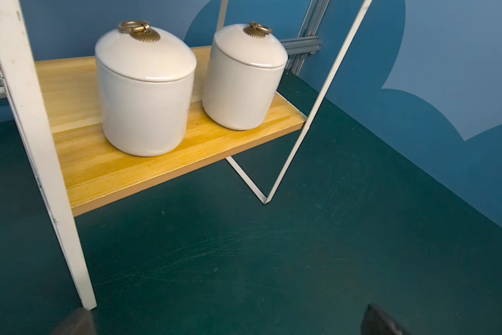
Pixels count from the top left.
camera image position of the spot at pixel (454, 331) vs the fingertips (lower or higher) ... Lower.
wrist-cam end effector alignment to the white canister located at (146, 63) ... Left: 0.055 m; up: 0.056 m.
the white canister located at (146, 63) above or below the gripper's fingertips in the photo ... Above.
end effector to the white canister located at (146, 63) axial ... 0.131 m.
